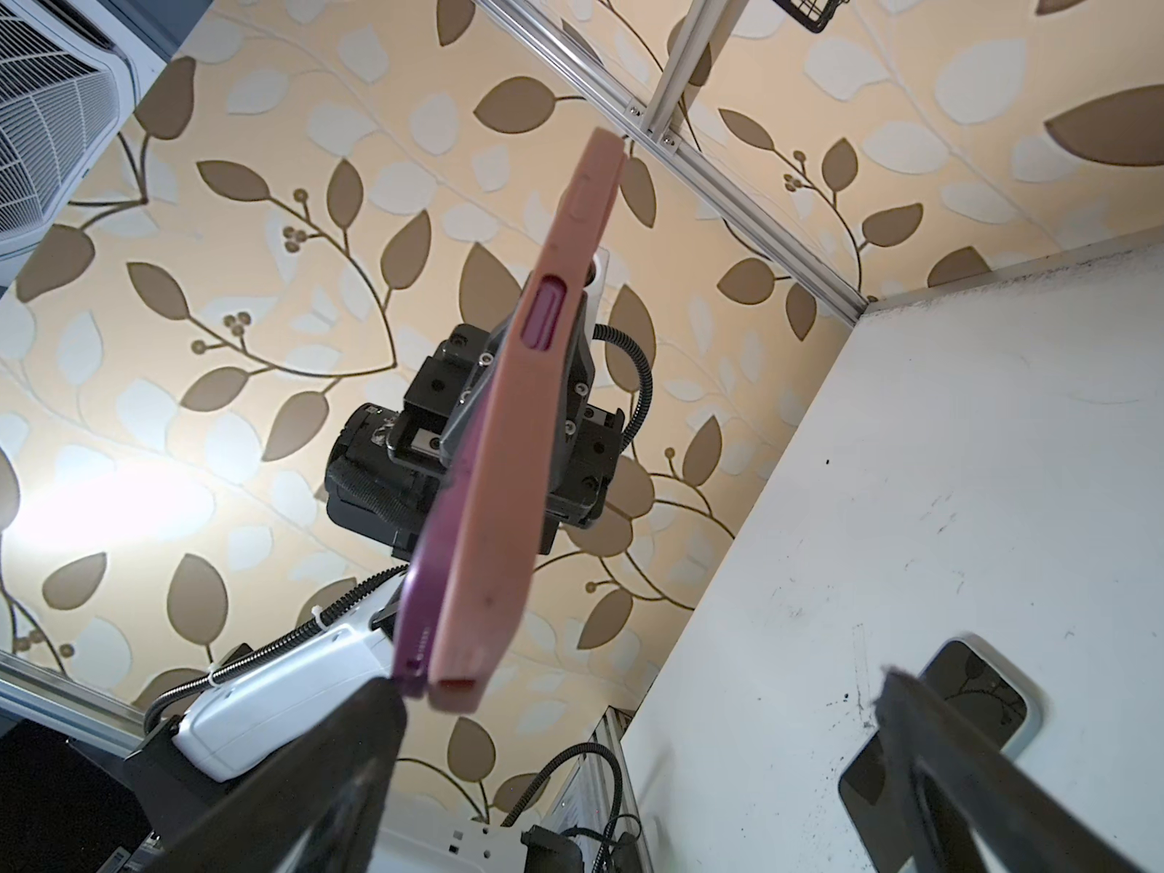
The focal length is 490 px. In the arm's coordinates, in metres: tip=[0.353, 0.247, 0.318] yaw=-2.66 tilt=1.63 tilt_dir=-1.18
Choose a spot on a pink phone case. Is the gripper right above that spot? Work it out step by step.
Pink phone case: at (509, 480)
Where the gripper would land: below the picture
Error right in the picture ≈ 0.025 m
Error up in the picture ≈ 0.000 m
Picture right, in the arm's axes = (cos(yaw), sin(yaw)) = (cos(-2.66), sin(-2.66)) = (-0.886, -0.463)
Picture up, in the arm's axes = (-sin(yaw), cos(yaw)) = (0.463, -0.886)
Move = error right × picture right + error up × picture up = 0.025 × (-0.886, -0.463) + 0.000 × (0.463, -0.886) = (-0.022, -0.012) m
New position = tip + move = (0.353, 0.247) + (-0.022, -0.012) = (0.331, 0.235) m
Distance to move = √((-0.022)² + (-0.012)²) = 0.025 m
Lined up (within 0.02 m)? 0.025 ≥ 0.02, so no
